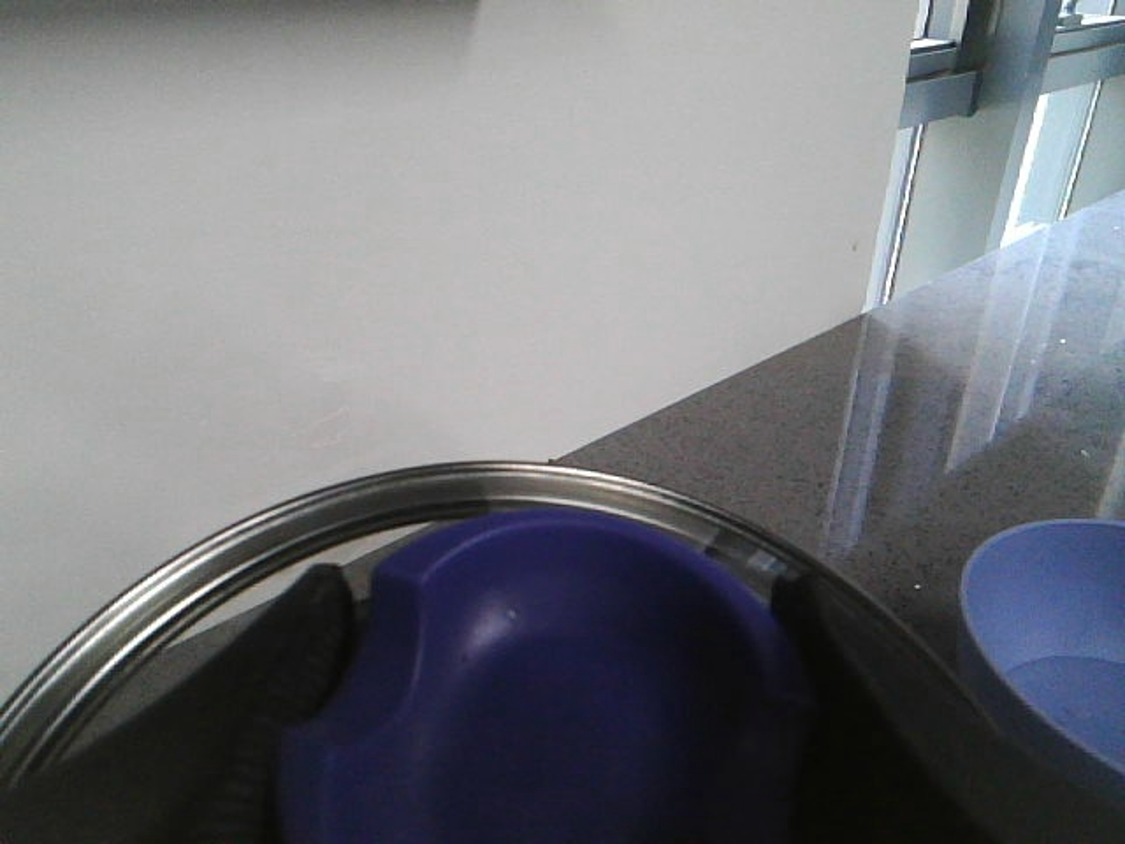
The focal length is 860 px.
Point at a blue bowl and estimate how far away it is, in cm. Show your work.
Location: (565, 677)
Opposite edges: (348, 676), (802, 676)
Span in the image = 802 - 348 = 454 px
True span ≈ 4.9 cm
Depth = focal length * true span / span in the image = 860 * 4.9 / 454 = 9.3 cm
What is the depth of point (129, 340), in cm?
32.7
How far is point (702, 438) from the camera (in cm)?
55.3
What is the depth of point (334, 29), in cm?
33.8
